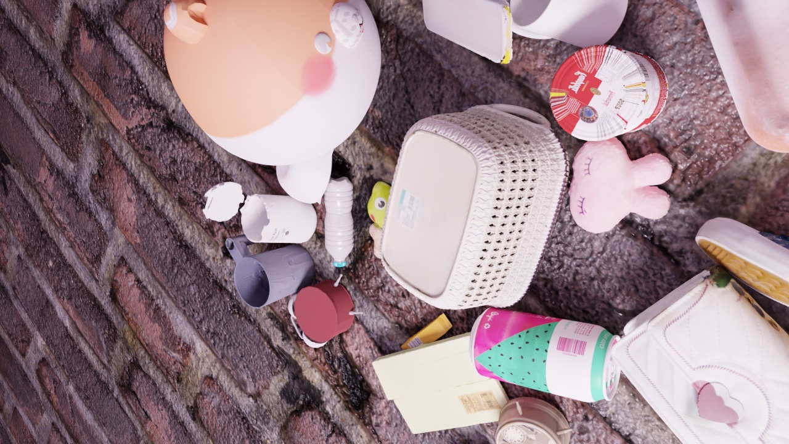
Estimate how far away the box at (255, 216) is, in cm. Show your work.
Edge pixels: (206, 202), (315, 230)
True span ≈ 17.4 cm
Apparent span = √((315 - 206)² + (230 - 202)²) = 113 px
Focal length ≈ 570 px
Distance from the camera = focal length × true span / apparent span = 570 × 17.4 / 113 = 87.8 cm
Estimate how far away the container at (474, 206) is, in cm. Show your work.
Edge pixels: (475, 105), (475, 307)
True span ≈ 24.1 cm
Apparent span = 307 - 105 = 202 px
Distance from the camera = focal length × true span / apparent span = 570 × 24.1 / 202 = 68.0 cm
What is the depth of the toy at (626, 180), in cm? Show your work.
Edge pixels: (569, 199), (670, 199)
True span ≈ 11.0 cm
Apparent span = 670 - 569 = 101 px
Distance from the camera = focal length × true span / apparent span = 570 × 11.0 / 101 = 62.1 cm
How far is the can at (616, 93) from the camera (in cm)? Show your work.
Edge pixels: (549, 92), (667, 92)
True span ≈ 11.8 cm
Apparent span = 667 - 549 = 118 px
Distance from the camera = focal length × true span / apparent span = 570 × 11.8 / 118 = 57.0 cm
